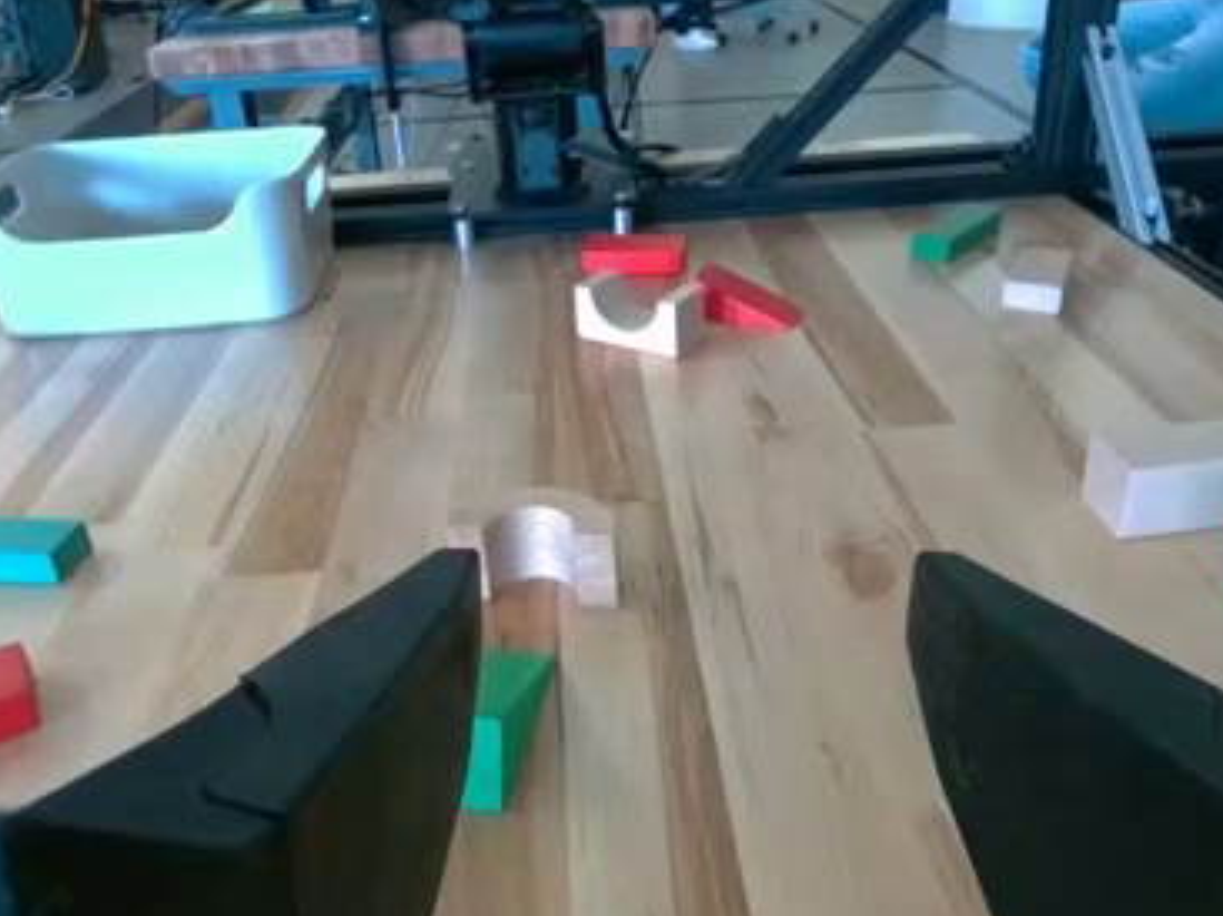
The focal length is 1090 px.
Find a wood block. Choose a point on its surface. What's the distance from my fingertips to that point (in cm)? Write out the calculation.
Where the fingertips would meet: pixel (716, 607), depth ~ 11.0 cm
Wood block: pixel (1177, 476), depth ~ 38.8 cm
Forward = object depth - fingertip depth = 38.8 - 11.0 = 27.8 cm
Right of the fingertips ~ 19.2 cm
Down from the fingertips ~ 0.2 cm
Distance = sqrt(forward**2 + right**2 + down**2) = sqrt(27.8**2 + 19.2**2 + 0.2**2) = 33.8 cm
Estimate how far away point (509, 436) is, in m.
0.493
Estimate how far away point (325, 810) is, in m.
0.061
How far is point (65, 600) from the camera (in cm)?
39.8
